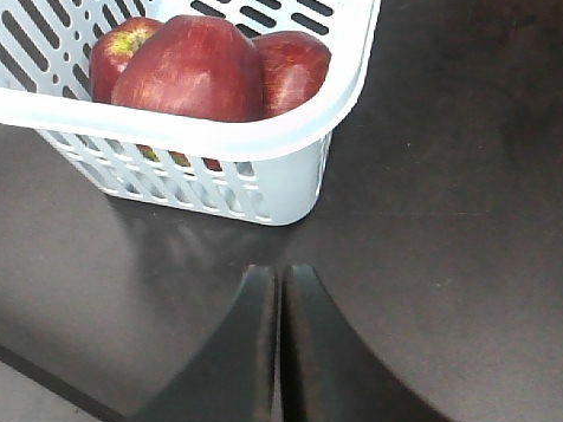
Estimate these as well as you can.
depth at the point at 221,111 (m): 0.276
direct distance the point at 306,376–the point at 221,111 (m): 0.209
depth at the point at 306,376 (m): 0.081
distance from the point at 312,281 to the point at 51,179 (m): 0.319
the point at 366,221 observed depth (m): 0.357
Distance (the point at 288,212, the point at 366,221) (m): 0.058
